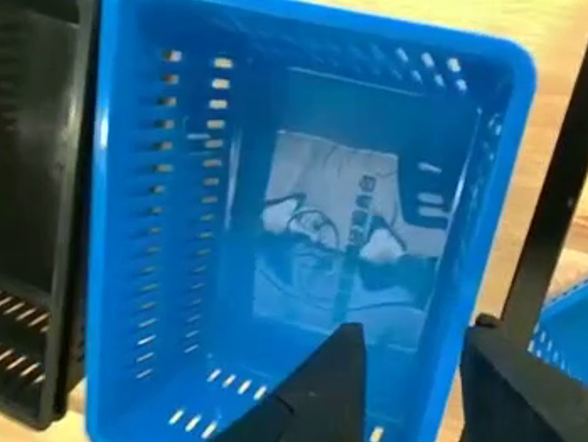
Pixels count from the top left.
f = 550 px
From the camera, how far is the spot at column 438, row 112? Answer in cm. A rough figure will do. 19 centimetres
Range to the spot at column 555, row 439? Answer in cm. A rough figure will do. 6 centimetres
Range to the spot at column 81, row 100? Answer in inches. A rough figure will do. 7 inches
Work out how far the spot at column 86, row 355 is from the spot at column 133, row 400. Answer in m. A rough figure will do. 0.03 metres
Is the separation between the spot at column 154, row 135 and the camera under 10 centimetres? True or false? false
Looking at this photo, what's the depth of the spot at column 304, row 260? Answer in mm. 218 millimetres
